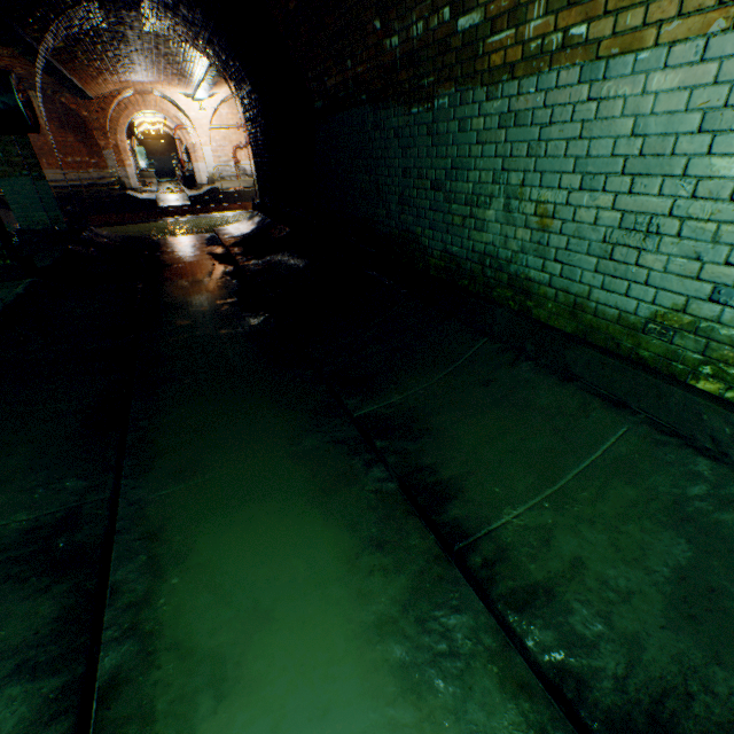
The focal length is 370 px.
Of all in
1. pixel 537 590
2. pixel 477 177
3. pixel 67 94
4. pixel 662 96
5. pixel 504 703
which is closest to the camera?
pixel 504 703

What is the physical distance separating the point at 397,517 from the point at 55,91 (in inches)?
976

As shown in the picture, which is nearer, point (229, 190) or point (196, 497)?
point (196, 497)

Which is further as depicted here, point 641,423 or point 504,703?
point 641,423

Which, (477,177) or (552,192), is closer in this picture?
(552,192)

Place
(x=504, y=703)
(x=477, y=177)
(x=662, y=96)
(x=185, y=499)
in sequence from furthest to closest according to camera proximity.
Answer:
(x=477, y=177)
(x=185, y=499)
(x=662, y=96)
(x=504, y=703)

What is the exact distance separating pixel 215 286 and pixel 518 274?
16.8 feet

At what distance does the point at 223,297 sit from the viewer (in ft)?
18.9

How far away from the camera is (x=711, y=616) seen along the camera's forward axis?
59.2 inches

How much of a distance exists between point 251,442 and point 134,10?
10762mm

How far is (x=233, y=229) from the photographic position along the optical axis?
33.3ft

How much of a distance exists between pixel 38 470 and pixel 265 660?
6.55 ft

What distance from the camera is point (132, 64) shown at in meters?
13.6

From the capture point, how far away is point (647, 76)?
1851mm

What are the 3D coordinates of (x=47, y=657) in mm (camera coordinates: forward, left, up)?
(1521, 1323, -1205)

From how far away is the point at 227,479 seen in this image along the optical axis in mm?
2498

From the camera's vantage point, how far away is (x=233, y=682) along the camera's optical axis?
1533 millimetres

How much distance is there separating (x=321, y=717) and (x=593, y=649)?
1.11 metres

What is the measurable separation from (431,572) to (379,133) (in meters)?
4.39

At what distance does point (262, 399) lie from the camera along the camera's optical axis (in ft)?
10.8

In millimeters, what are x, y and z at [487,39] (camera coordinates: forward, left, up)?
(2598, -856, 2318)

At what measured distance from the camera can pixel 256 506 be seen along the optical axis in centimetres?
230

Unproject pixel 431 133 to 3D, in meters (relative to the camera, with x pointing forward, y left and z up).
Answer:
(3.40, -0.60, 2.16)
